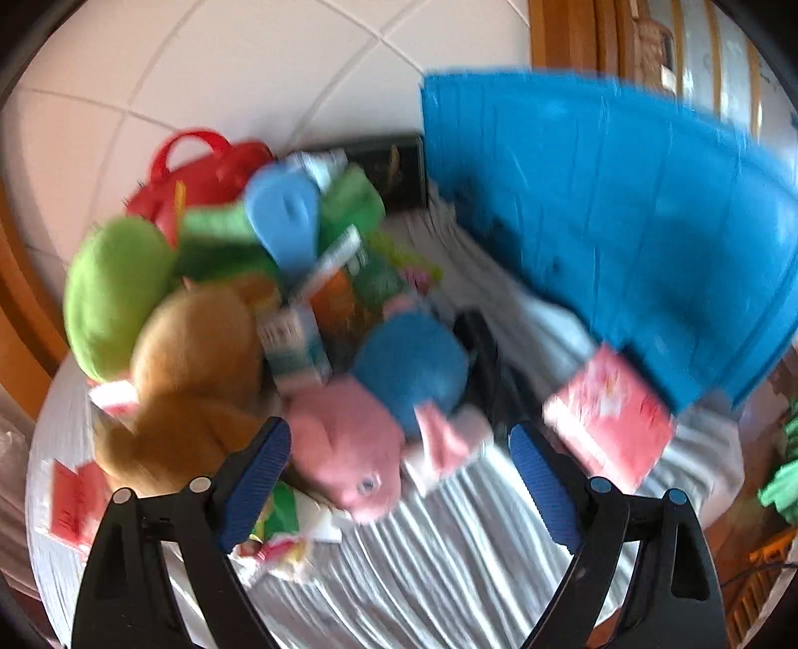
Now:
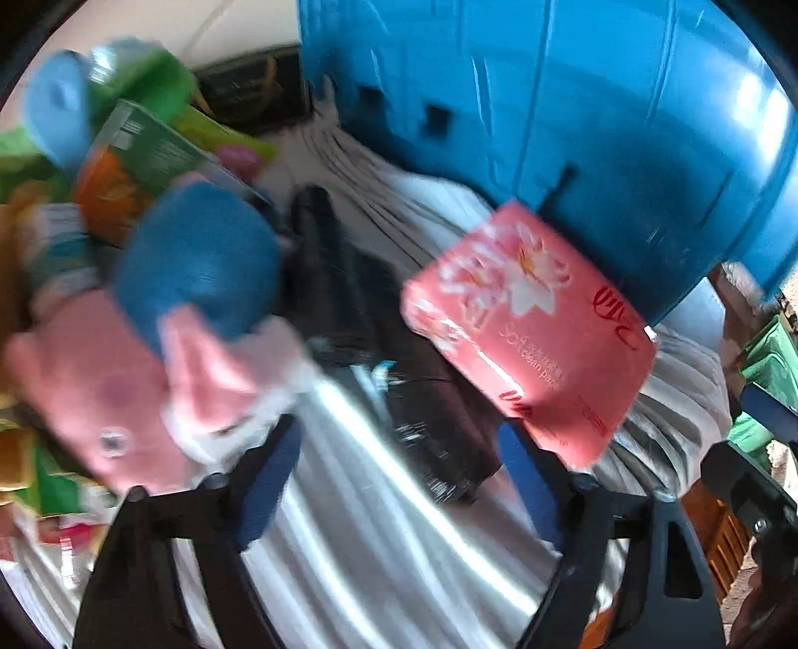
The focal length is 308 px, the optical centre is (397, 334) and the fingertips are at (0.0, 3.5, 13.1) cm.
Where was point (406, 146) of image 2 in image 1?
[530, 274]
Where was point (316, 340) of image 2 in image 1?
[501, 425]
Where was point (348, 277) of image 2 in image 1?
[512, 387]
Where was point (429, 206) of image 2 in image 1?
[546, 326]
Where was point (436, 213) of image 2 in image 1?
[550, 332]
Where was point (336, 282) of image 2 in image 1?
[505, 389]
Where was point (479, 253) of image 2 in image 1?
[587, 380]
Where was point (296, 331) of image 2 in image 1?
[486, 418]
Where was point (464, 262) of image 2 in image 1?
[579, 388]
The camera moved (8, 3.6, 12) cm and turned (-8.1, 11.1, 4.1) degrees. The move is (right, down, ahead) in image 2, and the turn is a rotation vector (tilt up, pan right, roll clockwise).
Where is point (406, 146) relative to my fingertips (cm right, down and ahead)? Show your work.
Same point in image 1: (530, 274)
Lens distortion: too large to triangulate
Depth ~ 24.0 cm
Right of the camera ~ 0.9 cm
Down from the camera ~ -17.0 cm
Offset = (right, down, depth) - fingertips = (0.9, -17.0, 24.0) - (0.0, 3.5, 13.1) = (0.9, -20.5, 10.9) cm
Between the fingers? no
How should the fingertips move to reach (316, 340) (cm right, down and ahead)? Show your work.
Same point in image 1: (501, 425)
Lens distortion: too large to triangulate
Depth ~ 14.2 cm
Right of the camera = (x - centre x) * depth / focal length = (316 - 397) * 14.2 / 308 = -3.7 cm
Down from the camera = (y - centre y) * depth / focal length = (340 - 334) * 14.2 / 308 = 0.3 cm
Offset = (right, down, depth) - fingertips = (-3.7, 0.3, 14.2) - (0.0, 3.5, 13.1) = (-3.7, -3.2, 1.1) cm
Between the fingers? no
